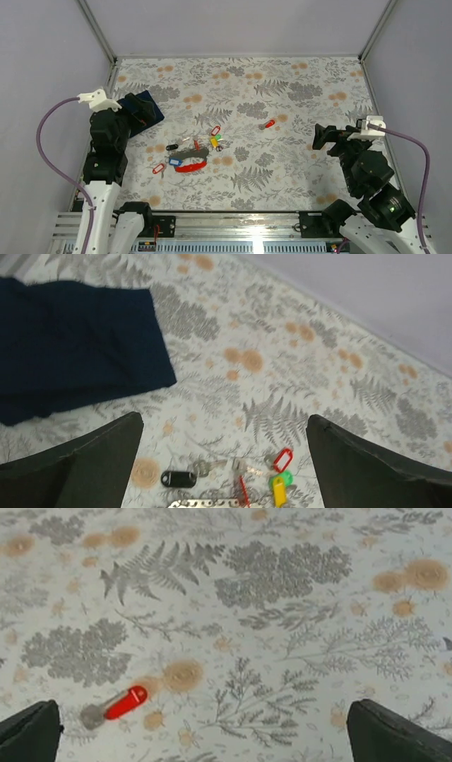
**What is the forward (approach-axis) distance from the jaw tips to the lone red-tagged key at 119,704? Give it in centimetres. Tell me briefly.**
About 19.2 cm, forward only.

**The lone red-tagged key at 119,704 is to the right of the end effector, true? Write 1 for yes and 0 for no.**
0

